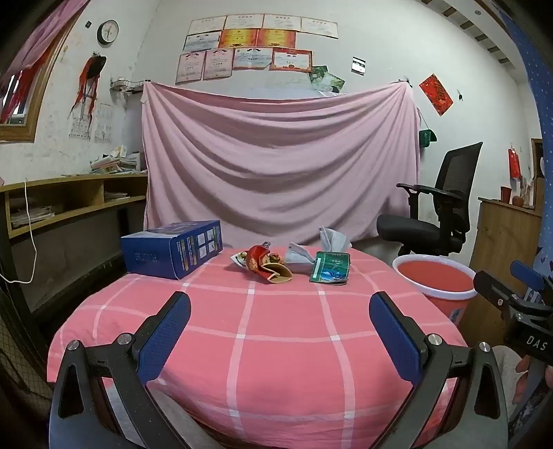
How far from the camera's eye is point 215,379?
15.2cm

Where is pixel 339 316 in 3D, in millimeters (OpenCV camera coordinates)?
(78, 106, 247)

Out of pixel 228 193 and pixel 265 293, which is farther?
pixel 228 193

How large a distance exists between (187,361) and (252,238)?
1.10 meters

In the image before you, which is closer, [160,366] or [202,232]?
[160,366]

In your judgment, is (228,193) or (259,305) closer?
(259,305)

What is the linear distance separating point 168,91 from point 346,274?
1423mm

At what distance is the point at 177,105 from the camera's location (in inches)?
40.80

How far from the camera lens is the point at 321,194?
124.6cm

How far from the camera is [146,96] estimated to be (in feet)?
3.13

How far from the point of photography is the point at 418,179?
119.8cm

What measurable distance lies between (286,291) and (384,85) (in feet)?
5.20

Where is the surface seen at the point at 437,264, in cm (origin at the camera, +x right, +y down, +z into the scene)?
(50.4, 10.0, 52.8)

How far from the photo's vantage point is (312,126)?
114.3 centimetres

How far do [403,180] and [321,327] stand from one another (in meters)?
1.36

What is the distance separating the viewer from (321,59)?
1.07 m

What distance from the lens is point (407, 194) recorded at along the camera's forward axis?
1.23 meters
